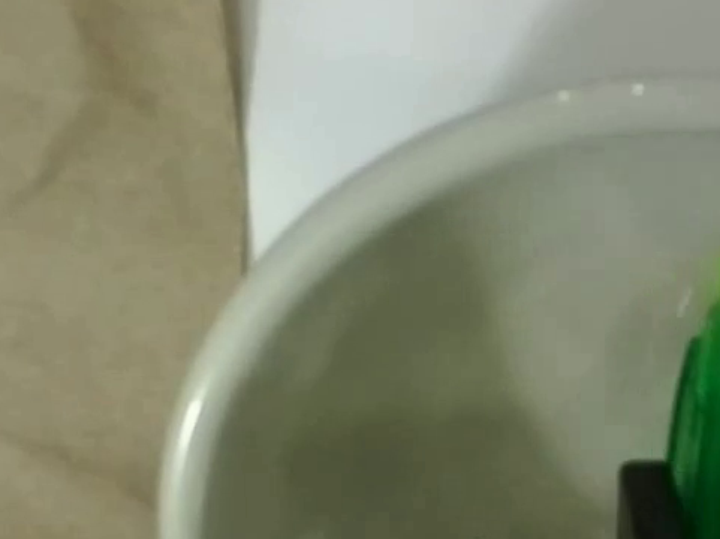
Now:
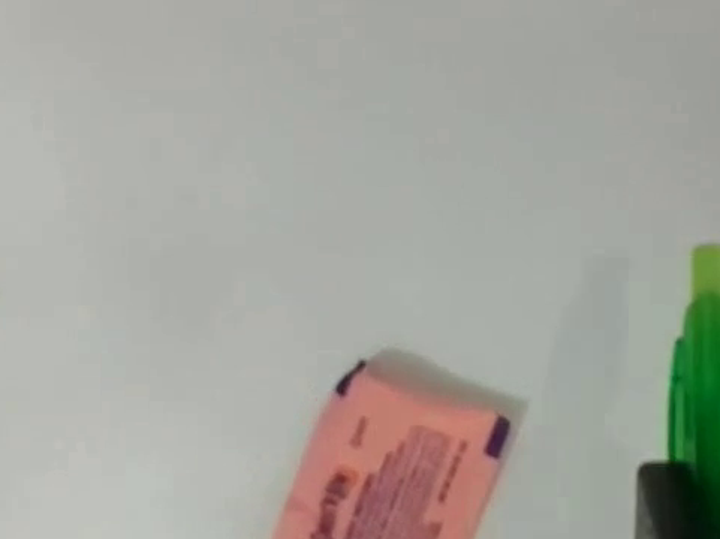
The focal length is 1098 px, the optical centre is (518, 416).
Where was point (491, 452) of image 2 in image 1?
out of view
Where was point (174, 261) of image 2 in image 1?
out of view
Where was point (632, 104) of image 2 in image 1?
out of view
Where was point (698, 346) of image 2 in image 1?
moved
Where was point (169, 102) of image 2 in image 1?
out of view
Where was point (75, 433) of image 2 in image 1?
out of view
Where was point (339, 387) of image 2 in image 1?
out of view
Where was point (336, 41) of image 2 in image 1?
out of view
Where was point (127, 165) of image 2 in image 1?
out of view
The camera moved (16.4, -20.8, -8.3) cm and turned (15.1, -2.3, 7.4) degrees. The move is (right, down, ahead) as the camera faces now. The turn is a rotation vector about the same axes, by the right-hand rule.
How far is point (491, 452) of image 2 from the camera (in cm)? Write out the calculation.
In image 1: out of view, so can't triangulate
Depth ≈ 20.4 cm
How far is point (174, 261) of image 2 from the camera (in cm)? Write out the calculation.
In image 1: out of view, so can't triangulate
Depth ≈ 19.7 cm
